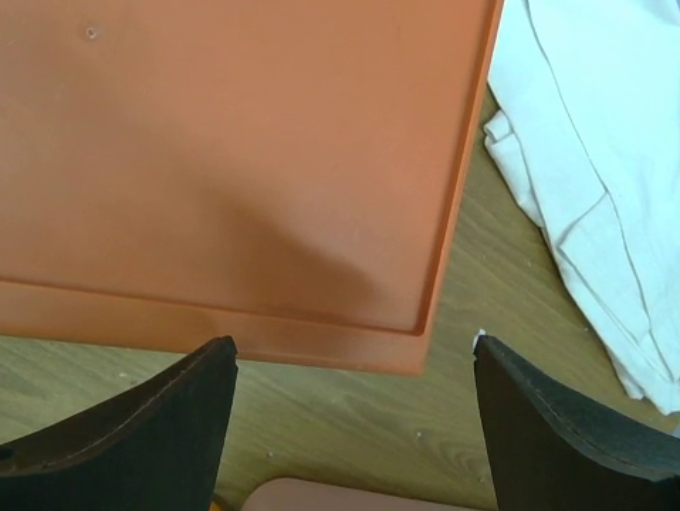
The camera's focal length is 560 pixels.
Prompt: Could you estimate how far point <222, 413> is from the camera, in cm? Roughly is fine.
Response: Roughly 14 centimeters.

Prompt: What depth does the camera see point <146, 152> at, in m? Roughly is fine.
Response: Point <146, 152> sits about 0.16 meters away.

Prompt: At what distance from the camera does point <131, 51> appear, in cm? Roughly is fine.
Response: I'd estimate 15 centimeters.

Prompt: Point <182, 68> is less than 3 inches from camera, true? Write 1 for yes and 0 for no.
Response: 0

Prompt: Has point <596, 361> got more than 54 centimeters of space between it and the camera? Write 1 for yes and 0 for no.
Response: 0

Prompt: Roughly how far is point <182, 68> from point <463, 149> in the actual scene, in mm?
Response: Straight line: 90 millimeters.

